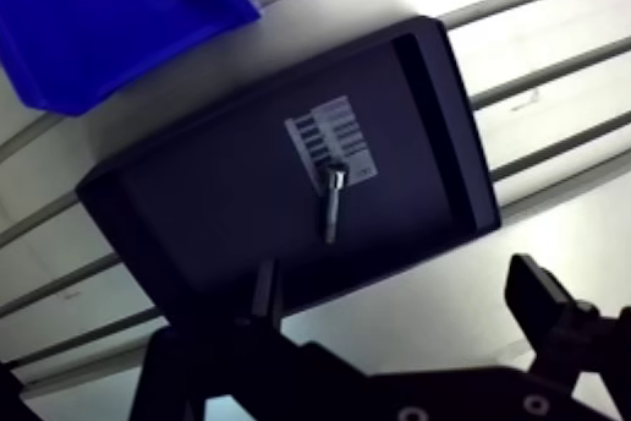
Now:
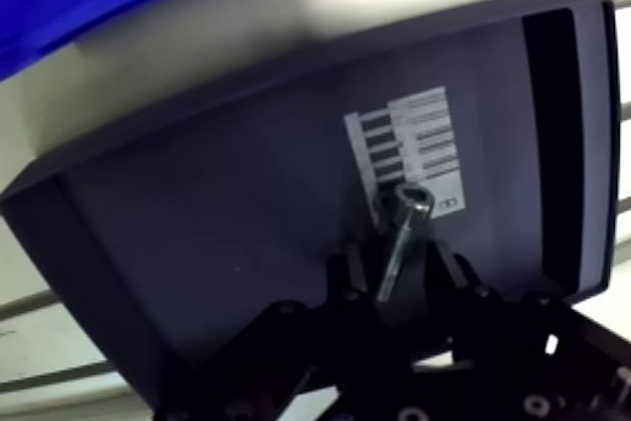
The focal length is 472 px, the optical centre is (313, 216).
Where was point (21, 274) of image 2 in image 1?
[85, 246]
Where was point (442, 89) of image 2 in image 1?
[345, 97]
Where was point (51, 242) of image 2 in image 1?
[110, 215]
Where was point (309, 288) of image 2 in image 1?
[280, 238]
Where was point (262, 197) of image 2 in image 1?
[241, 177]
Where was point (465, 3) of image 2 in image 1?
[354, 39]
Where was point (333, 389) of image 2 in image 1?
[310, 319]
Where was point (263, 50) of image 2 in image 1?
[232, 86]
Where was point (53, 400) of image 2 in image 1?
[106, 351]
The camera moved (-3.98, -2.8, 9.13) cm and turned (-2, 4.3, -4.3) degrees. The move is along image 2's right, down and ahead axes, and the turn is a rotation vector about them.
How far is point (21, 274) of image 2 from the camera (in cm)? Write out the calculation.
Same point in image 1: (85, 246)
Lens distortion: too large to triangulate
Depth ≈ 18.2 cm
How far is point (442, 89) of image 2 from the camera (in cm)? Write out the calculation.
Same point in image 1: (345, 97)
Lens distortion: too large to triangulate
Depth ≈ 15.0 cm
